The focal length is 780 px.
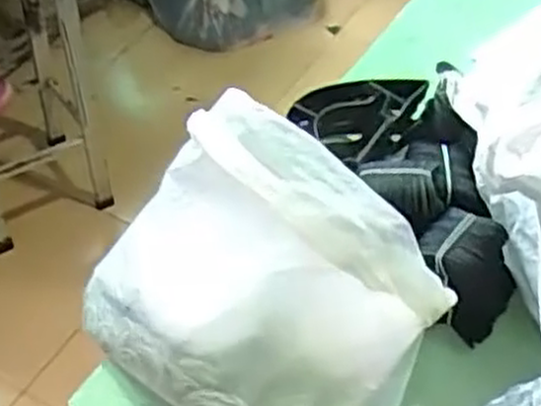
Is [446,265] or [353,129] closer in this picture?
[446,265]

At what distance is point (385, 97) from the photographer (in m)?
1.00

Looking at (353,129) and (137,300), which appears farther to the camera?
(353,129)

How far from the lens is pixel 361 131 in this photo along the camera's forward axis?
102.0 centimetres

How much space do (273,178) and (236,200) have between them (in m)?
0.04

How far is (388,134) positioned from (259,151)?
0.32 m

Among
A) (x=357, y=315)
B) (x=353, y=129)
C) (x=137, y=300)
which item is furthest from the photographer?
(x=353, y=129)

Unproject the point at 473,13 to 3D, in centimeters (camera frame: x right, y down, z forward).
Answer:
(34.1, -31.4, 136.0)

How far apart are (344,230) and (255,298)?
0.11 meters

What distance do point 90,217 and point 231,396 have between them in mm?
1187

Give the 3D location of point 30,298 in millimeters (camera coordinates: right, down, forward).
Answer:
(-544, 219, 1756)

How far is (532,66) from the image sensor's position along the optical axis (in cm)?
82.8

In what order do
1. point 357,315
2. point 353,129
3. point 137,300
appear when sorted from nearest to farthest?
point 357,315 → point 137,300 → point 353,129

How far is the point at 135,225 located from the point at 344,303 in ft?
0.80

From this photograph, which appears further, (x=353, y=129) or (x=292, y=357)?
(x=353, y=129)

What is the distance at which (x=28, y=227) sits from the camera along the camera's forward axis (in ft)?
5.86

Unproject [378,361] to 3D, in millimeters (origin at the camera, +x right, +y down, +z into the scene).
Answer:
(104, 152, 739)

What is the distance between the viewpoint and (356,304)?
0.72m

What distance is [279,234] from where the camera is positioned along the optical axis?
70.9cm

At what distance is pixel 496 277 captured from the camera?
0.82m

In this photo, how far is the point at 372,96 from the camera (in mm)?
999

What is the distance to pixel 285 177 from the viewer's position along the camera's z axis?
725 mm

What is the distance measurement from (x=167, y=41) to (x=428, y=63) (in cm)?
103.0
